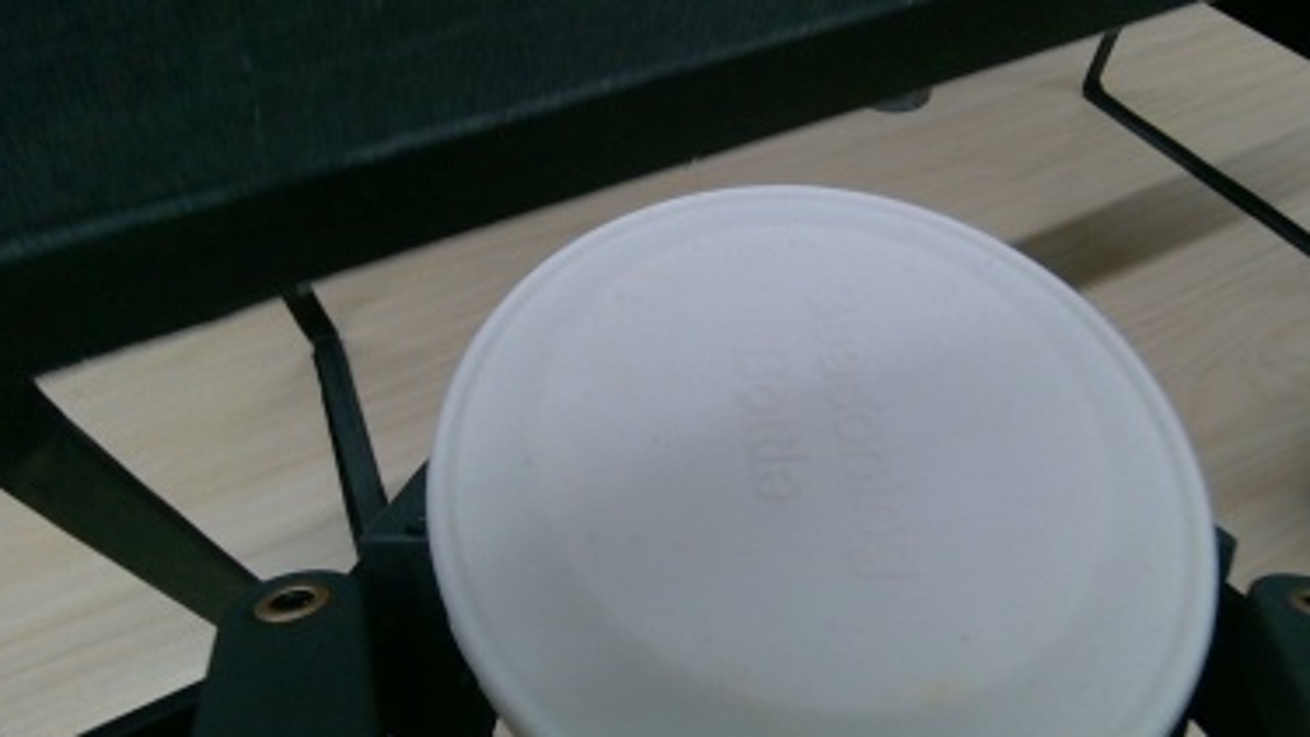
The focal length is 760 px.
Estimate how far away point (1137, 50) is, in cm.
50.4
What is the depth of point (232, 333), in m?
0.359
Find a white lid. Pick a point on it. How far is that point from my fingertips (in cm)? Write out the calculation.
Where the fingertips would meet: at (760, 470), depth ~ 11.4 cm
White lid: at (826, 525), depth ~ 7.0 cm
Ahead = object depth - fingertip depth = 7.0 - 11.4 = -4.4 cm
Right of the fingertips ~ 0.3 cm
Down from the fingertips ~ 0.2 cm
Straight-line distance = sqrt(ahead**2 + right**2 + down**2) = sqrt((-4.4)**2 + 0.3**2 + 0.2**2) = 4.4 cm
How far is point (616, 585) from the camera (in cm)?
6.7
